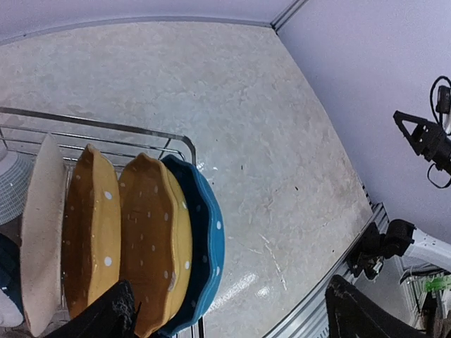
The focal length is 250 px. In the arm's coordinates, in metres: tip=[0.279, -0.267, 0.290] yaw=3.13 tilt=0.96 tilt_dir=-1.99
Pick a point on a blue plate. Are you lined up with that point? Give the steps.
Blue plate: pixel (206, 217)
Spot straight below the gripper: (166, 281)
Offset right in the picture ≈ 0.029 m
Offset up in the picture ≈ 0.052 m
Picture right, in the arm's axes = (cos(yaw), sin(yaw)) = (cos(3.13), sin(3.13)) = (-1.000, 0.012)
Picture up, in the arm's axes = (-sin(yaw), cos(yaw)) = (-0.012, -1.000)
Move = offset right * picture right + offset up * picture up = 0.029 * (-1.000, 0.012) + 0.052 * (-0.012, -1.000) = (-0.030, -0.052) m
Goal = tip + move = (0.279, -0.267) + (-0.030, -0.052) = (0.249, -0.319) m
Length of the move = sqrt((-0.030)^2 + (-0.052)^2) = 0.060 m
Lined up (within 0.02 m)? 0.060 >= 0.02, so no
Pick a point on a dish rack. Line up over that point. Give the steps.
Dish rack: pixel (121, 142)
Spot straight below the gripper: (166, 281)
Offset right in the picture ≈ -0.037 m
Offset up in the picture ≈ 0.202 m
Picture right, in the arm's axes = (cos(yaw), sin(yaw)) = (cos(3.13), sin(3.13)) = (-1.000, 0.012)
Picture up, in the arm's axes = (-sin(yaw), cos(yaw)) = (-0.012, -1.000)
Move = offset right * picture right + offset up * picture up = -0.037 * (-1.000, 0.012) + 0.202 * (-0.012, -1.000) = (0.035, -0.202) m
Goal = tip + move = (0.279, -0.267) + (0.035, -0.202) = (0.314, -0.469) m
Length of the move = sqrt(0.035^2 + (-0.202)^2) = 0.205 m
Lined up before the move (within 0.02 m)? 0.205 >= 0.02, so no
